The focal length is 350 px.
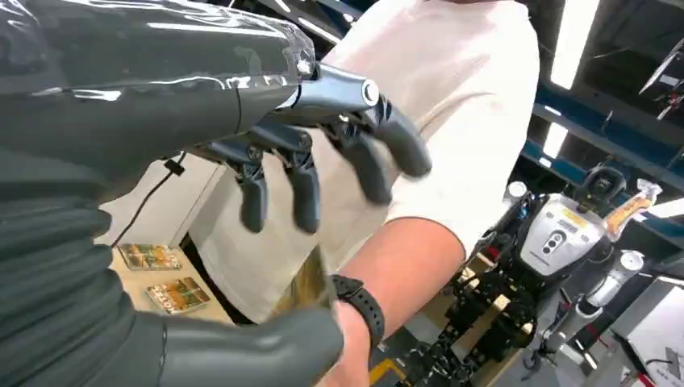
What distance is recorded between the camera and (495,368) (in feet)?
6.15

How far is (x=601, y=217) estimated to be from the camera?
158.5 centimetres

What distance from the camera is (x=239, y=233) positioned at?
599 mm

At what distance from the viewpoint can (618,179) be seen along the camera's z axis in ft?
5.35

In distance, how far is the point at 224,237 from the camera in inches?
24.25

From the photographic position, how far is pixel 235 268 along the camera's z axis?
0.60 m
